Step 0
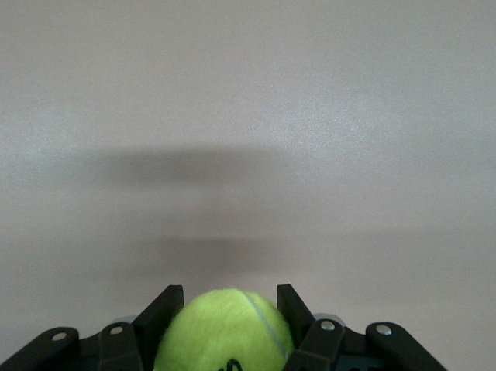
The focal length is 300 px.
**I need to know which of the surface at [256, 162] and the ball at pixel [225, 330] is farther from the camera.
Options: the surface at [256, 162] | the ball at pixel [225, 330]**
the surface at [256, 162]

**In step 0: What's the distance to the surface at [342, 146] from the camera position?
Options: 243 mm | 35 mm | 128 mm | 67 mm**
243 mm

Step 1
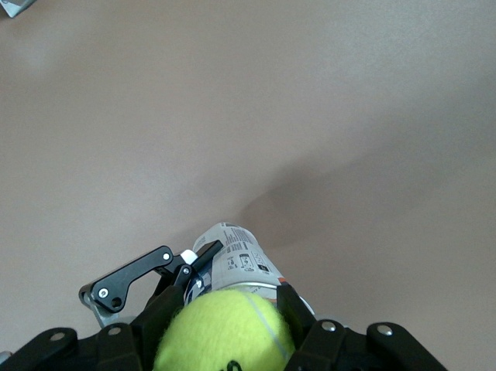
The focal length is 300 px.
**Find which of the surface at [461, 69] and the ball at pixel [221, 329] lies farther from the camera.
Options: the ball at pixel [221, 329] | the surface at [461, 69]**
the surface at [461, 69]

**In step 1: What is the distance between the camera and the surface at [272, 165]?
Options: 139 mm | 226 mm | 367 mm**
367 mm

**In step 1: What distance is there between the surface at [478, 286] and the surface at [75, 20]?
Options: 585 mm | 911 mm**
585 mm

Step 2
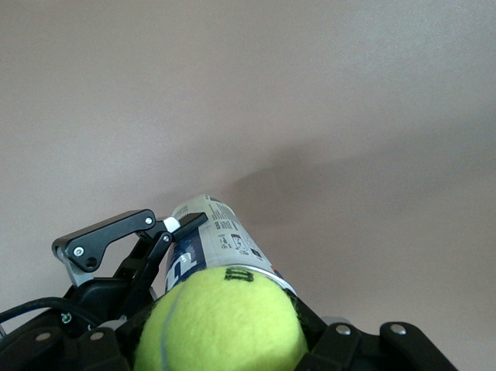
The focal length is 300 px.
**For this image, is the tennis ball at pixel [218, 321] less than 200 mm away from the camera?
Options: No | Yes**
Yes

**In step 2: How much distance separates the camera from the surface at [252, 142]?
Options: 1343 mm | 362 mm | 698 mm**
362 mm

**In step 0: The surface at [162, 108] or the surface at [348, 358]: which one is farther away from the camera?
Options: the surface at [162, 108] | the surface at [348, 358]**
the surface at [162, 108]

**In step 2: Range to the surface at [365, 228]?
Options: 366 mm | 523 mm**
366 mm

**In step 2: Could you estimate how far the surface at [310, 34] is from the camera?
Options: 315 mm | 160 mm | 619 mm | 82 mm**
315 mm

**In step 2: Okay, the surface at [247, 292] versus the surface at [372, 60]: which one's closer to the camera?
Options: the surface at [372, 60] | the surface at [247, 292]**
the surface at [247, 292]

